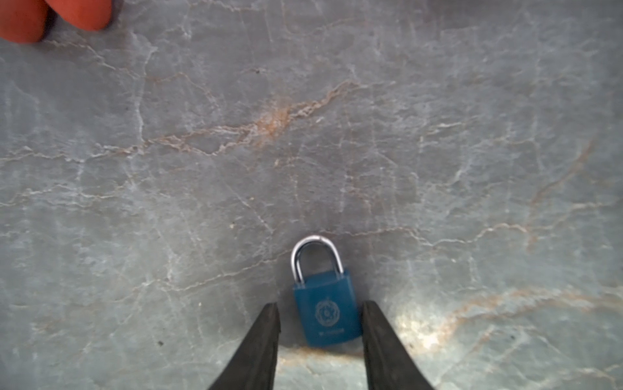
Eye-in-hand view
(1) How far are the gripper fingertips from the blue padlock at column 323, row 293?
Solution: Approx. 1.2 cm.
